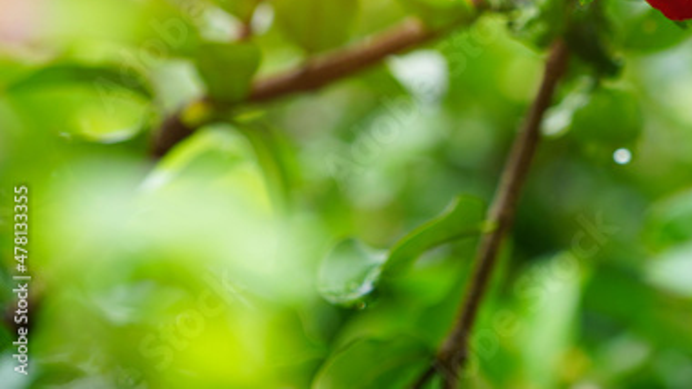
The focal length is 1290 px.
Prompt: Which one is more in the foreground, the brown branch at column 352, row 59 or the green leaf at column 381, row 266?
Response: The green leaf.

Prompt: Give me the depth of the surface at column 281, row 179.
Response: About 28.7 cm.

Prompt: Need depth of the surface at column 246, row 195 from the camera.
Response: About 35.3 cm.

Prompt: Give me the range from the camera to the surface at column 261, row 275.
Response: About 32.8 cm.

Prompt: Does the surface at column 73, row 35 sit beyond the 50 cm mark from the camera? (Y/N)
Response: N.

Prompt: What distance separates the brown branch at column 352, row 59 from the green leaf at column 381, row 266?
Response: About 6.5 cm.

